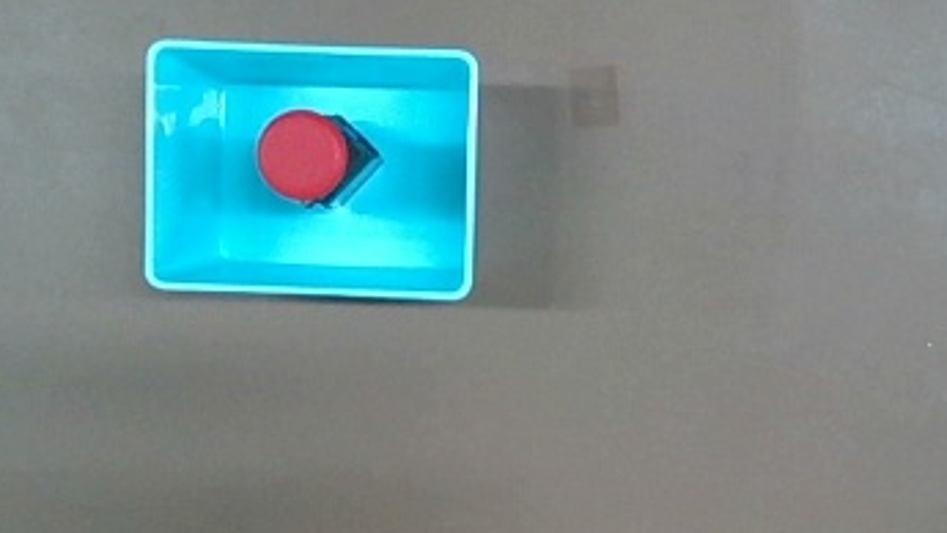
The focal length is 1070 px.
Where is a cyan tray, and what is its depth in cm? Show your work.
Location: (418, 171)
Edges: (145, 165), (474, 177)
Size in pixels = sqrt((474 - 145)^2 + (177 - 165)^2) = 329 px
Physical size ≈ 15.1 cm
Distance = focal length * physical size / size in pixels = 1070 * 15.1 / 329 = 49.1 cm
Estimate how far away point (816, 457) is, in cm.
54.0
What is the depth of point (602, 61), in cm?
52.4
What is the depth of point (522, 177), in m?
0.529
